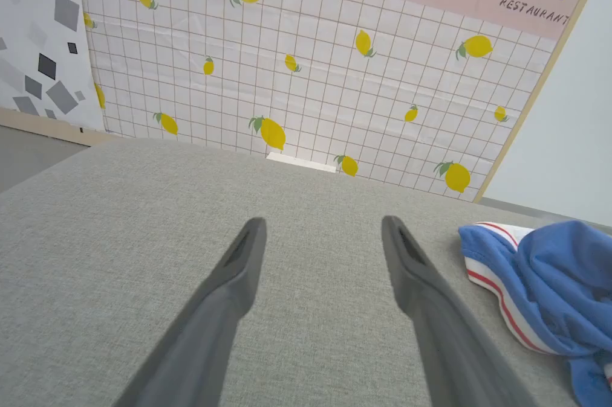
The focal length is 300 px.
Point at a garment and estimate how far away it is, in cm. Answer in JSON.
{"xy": [600, 302], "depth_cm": 19.9}
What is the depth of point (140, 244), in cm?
24.0
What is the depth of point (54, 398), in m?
0.146
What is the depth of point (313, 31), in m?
0.760
